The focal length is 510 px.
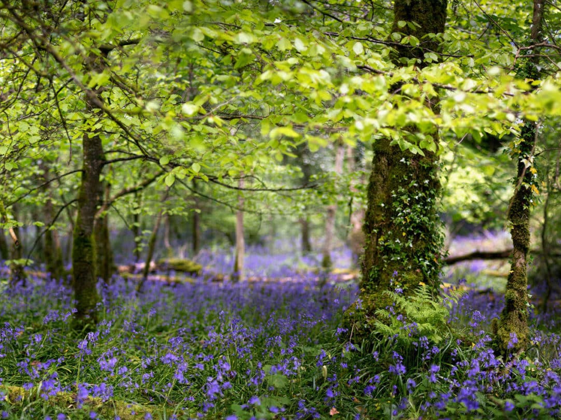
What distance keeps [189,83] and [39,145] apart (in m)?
1.87

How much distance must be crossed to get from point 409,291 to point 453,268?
31.2 ft

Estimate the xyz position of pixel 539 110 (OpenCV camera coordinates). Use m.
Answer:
(1.26, -0.49, 2.74)

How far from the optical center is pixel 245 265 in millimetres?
14675

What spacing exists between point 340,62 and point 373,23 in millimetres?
1396

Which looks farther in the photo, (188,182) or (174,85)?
(188,182)

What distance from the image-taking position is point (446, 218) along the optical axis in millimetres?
22740

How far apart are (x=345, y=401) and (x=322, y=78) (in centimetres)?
264

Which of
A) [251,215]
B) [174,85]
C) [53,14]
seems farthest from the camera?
[251,215]

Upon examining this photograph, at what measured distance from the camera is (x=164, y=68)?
252 inches

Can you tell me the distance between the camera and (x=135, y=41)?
13.3 ft

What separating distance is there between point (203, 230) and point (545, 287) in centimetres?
1510

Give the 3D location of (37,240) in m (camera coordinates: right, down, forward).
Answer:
(-2.87, 0.36, 5.61)

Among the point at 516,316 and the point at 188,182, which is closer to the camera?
the point at 516,316

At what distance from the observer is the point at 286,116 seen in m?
3.07

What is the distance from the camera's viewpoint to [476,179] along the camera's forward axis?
9616 mm

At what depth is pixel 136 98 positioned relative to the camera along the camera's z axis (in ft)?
12.0

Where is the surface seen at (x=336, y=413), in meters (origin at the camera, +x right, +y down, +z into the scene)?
(0.39, 1.48, 3.80)

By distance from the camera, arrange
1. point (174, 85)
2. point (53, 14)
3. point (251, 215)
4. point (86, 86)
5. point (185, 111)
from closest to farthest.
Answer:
point (185, 111) → point (86, 86) → point (53, 14) → point (174, 85) → point (251, 215)

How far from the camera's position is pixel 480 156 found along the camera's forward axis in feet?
23.8

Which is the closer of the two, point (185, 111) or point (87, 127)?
point (185, 111)

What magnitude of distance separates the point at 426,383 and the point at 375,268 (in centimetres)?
125

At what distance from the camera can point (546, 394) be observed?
12.9 ft
